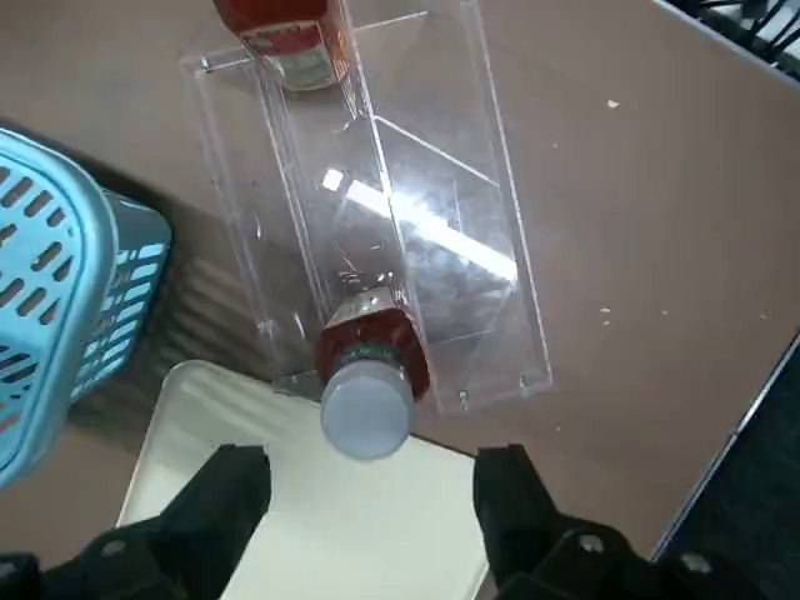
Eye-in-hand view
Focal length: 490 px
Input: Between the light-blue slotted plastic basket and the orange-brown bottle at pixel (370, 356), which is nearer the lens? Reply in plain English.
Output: The orange-brown bottle is nearer.
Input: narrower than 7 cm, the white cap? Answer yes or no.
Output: Yes.
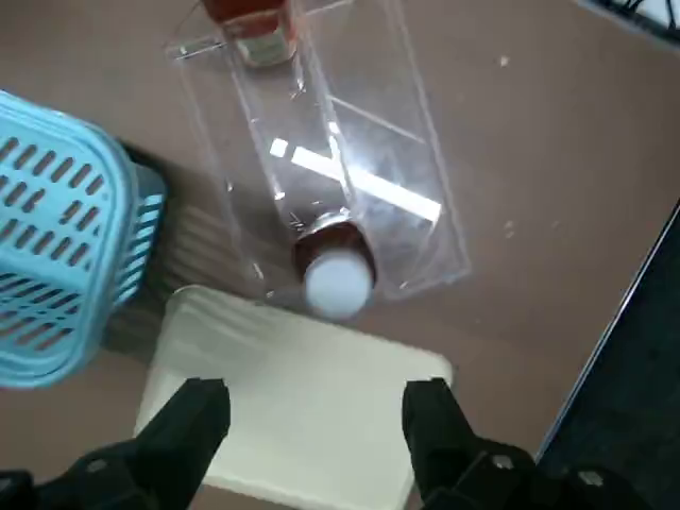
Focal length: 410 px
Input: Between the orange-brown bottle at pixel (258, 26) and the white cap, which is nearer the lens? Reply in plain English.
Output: The white cap is nearer.
